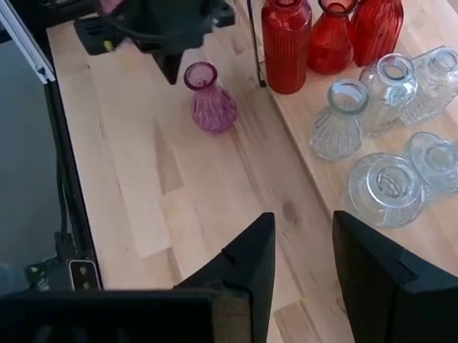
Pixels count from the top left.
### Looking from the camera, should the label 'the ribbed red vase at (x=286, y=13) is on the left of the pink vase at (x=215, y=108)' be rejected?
yes

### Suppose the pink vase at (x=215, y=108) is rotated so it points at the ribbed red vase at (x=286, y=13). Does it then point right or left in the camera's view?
right

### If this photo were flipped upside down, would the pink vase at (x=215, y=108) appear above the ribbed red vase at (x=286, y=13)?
yes

